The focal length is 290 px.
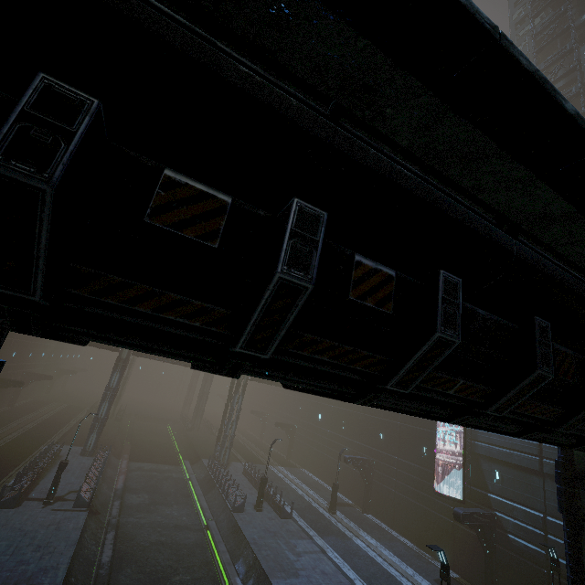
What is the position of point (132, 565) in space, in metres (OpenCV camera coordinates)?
(-9.13, 15.62, 16.75)

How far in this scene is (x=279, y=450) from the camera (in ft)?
162

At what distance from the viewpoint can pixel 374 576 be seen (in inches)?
737

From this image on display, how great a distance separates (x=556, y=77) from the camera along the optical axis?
41.7 meters

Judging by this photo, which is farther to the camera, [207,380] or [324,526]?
[207,380]

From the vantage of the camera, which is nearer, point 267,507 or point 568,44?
point 267,507

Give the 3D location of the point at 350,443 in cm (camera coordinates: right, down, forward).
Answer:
(688, 1792, 3466)

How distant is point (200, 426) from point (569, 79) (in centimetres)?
7971

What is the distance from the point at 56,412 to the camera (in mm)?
43344

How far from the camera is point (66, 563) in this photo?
562 inches

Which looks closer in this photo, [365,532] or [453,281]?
[453,281]

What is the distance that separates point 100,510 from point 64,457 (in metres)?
9.51

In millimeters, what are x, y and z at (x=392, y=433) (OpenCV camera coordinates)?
(10292, 14522, 30078)

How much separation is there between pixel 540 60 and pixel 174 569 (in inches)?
3027

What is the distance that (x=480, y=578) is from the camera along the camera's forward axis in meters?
20.0

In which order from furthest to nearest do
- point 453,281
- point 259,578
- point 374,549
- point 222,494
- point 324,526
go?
1. point 222,494
2. point 324,526
3. point 374,549
4. point 259,578
5. point 453,281

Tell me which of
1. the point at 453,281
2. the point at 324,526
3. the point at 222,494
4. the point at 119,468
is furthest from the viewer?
the point at 119,468

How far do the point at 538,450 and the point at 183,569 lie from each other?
23.5 meters

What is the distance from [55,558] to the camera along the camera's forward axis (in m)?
14.4

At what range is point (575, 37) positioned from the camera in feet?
125

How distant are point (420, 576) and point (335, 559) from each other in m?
5.95

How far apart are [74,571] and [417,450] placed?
25671mm

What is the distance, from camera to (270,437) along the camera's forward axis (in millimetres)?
53781
